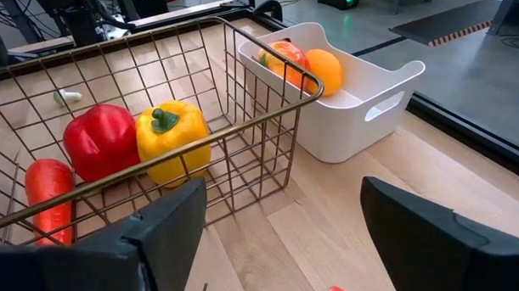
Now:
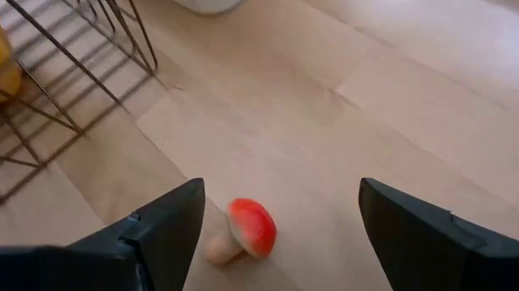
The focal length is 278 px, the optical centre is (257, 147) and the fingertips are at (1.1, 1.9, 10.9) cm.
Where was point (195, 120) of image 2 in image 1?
[306, 227]
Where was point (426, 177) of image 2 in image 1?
out of view
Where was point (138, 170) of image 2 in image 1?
[264, 248]
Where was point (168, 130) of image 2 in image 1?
[287, 228]
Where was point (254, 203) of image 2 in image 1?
out of view
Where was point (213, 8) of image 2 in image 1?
[330, 160]
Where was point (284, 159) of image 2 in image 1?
[364, 272]
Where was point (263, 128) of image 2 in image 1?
[352, 246]
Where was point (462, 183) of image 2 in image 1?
out of view
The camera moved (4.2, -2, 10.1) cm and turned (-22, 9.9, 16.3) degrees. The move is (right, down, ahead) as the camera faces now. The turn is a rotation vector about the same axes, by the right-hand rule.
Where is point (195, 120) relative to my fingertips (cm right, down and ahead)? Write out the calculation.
Match in image 1: (306, 227)
Lens distortion: small
With the camera's turn undone = (306, 227) rotated by (22, -9.9, -16.3) degrees = (261, 109)
Shift in x = 261 - 195 = 66 px
Pixels from centre = 261 - 257 = 4 px
Depth = (focal length × move right - pixels from centre × move ahead) / shift = (278 × 4.2 - 4 × 10.1) / 66 = (1167.6 - 40.4) / 66 = 1127.2 / 66 = 17.1 cm
Right of the camera = (x - centre x) × depth / focal length = (195 - 257) × 17.1 / 278 = -3.8 cm
Down from the camera = (y - centre y) × depth / focal length = (120 - 147) × 17.1 / 278 = -1.7 cm
Offset = (right, down, depth) - fingertips = (-3.8, -1.7, 17.1) - (1.1, 1.9, 10.9) = (-4.9, -3.6, 6.2) cm
Between the fingers? no
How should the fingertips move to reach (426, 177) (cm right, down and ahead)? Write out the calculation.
Match in image 1: out of view, so can't triangulate
Depth by eye ≈ 13.9 cm
Right of the camera = (x - centre x) × depth / focal length = (426 - 257) × 13.9 / 278 = 8.4 cm
Down from the camera = (y - centre y) × depth / focal length = (177 - 147) × 13.9 / 278 = 1.5 cm
Offset = (right, down, depth) - fingertips = (8.4, 1.5, 13.9) - (1.1, 1.9, 10.9) = (7.3, -0.4, 3.0) cm
Between the fingers? no
